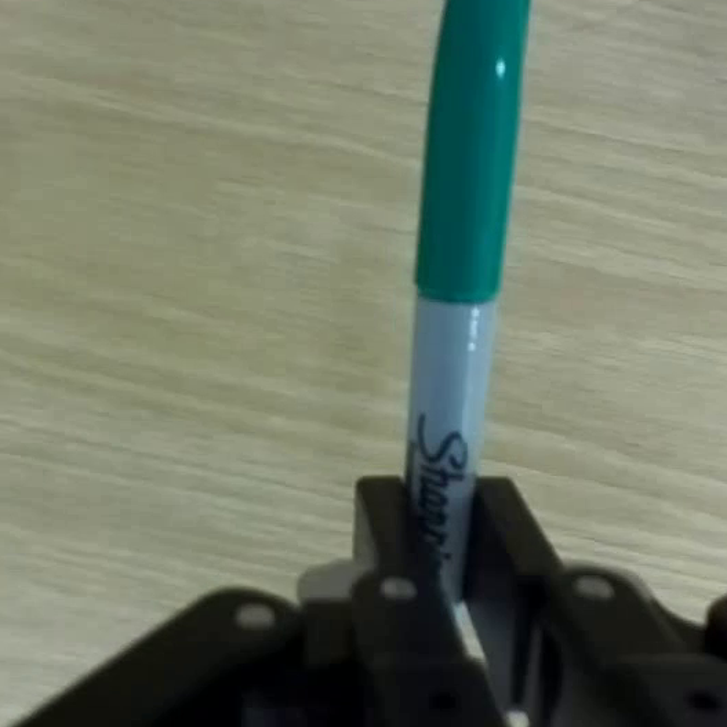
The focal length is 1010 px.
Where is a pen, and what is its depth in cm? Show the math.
Position in the image: (477, 71)
Endpoints: (417, 262), (500, 269)
Apparent span = sqrt((500 - 417)^2 + (269 - 262)^2) = 83 px
Real span: about 1.2 cm
Depth = focal length * real span / apparent span = 1010 * 1.2 / 83 = 14.6 cm
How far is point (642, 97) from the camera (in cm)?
22.6
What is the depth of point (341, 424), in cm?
25.9
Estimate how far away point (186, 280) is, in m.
0.24
